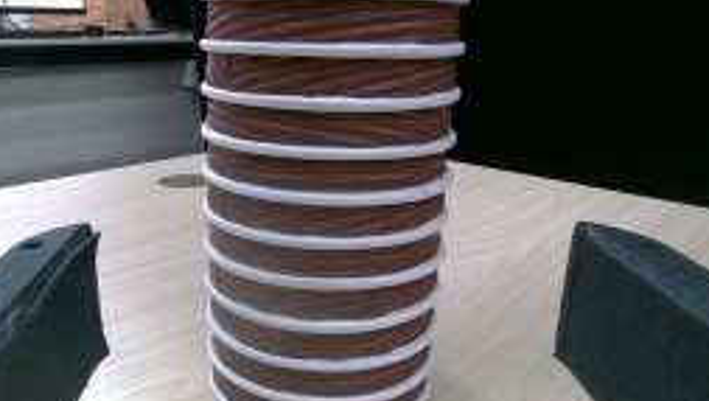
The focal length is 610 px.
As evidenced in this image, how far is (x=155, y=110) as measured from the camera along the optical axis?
163.7cm

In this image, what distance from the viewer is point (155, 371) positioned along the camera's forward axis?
0.237 metres

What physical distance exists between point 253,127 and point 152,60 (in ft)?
4.898

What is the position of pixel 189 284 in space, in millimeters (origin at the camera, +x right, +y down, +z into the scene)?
(-90, 46, 322)

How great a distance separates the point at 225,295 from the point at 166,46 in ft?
4.896

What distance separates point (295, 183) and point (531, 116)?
2.394 feet

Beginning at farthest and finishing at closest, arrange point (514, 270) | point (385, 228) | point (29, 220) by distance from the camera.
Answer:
point (29, 220)
point (514, 270)
point (385, 228)

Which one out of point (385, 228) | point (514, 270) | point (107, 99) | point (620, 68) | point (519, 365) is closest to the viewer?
point (385, 228)

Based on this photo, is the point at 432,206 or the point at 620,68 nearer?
the point at 432,206

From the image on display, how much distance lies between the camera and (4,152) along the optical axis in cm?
134.6

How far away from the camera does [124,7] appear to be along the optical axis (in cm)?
194.1

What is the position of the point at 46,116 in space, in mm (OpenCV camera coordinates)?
(-753, -207, 1403)

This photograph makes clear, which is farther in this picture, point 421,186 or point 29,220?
point 29,220

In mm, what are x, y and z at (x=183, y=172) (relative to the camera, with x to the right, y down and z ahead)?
(-163, -27, 564)

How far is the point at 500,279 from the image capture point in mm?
357

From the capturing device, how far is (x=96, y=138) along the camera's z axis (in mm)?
1518

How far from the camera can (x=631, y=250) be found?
9.3 centimetres

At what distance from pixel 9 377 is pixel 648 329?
0.258ft

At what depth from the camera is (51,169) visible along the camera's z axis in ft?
4.728

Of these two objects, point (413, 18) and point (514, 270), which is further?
point (514, 270)

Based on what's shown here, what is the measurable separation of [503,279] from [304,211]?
0.203 meters

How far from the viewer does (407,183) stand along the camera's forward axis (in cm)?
19.1

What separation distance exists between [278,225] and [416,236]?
0.143 ft
